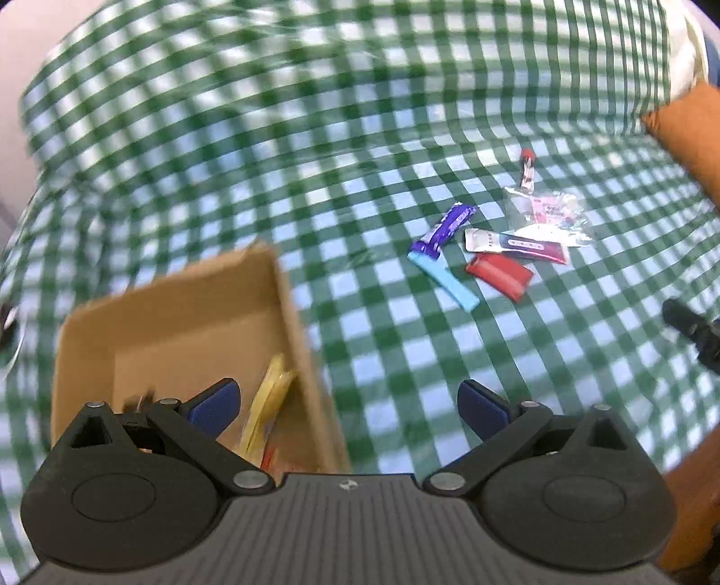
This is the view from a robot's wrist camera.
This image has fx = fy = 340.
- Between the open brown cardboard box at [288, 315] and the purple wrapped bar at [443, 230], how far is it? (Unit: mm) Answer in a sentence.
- The distance is about 253 mm.
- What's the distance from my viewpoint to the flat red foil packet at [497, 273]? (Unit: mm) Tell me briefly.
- Approximately 401 mm.
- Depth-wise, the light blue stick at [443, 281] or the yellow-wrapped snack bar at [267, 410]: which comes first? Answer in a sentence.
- It looks like the yellow-wrapped snack bar is nearer.
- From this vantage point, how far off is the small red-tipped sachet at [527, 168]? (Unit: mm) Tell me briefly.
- 491 mm or so.
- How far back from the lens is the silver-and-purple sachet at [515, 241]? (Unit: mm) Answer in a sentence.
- That's 418 mm.
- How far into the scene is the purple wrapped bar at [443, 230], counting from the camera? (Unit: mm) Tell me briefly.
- Looks like 423 mm.
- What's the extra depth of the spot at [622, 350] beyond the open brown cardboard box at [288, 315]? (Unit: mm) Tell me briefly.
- By about 52 mm.
